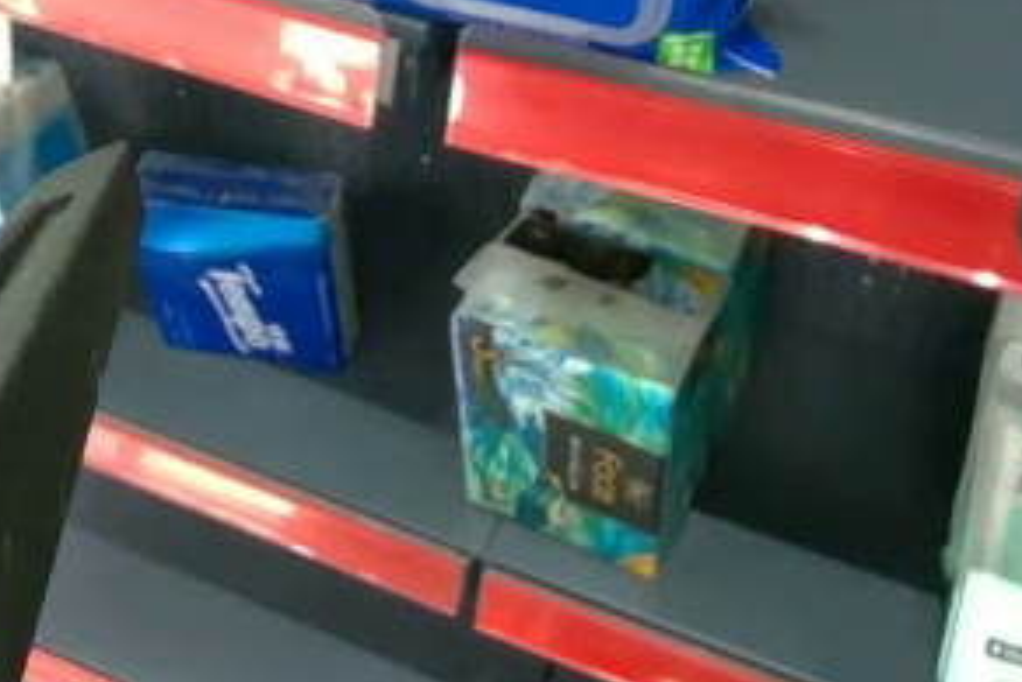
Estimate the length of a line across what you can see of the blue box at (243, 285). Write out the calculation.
Real size ≈ 12.9 cm
Opposite edges: (235, 352), (258, 168)
Size in the image = sqrt((258 - 235)^2 + (352 - 168)^2) = 185 px
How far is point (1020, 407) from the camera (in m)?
0.67
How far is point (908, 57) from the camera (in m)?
0.44
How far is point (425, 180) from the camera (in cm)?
88.1
